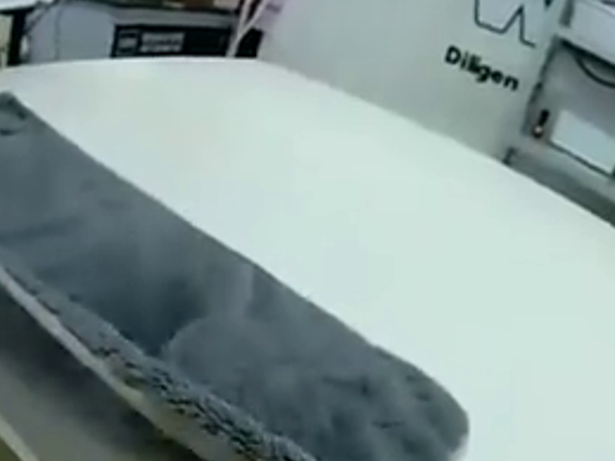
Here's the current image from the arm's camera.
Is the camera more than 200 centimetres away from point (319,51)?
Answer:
yes
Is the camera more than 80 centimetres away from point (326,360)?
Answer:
no
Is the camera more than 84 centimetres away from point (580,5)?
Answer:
yes
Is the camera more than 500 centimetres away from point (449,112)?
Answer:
no
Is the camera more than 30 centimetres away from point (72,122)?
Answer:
yes
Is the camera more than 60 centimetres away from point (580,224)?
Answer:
yes
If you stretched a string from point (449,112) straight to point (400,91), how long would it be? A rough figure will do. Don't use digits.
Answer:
thirty-three centimetres
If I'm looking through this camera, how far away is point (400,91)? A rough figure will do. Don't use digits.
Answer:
two hundred ninety-three centimetres
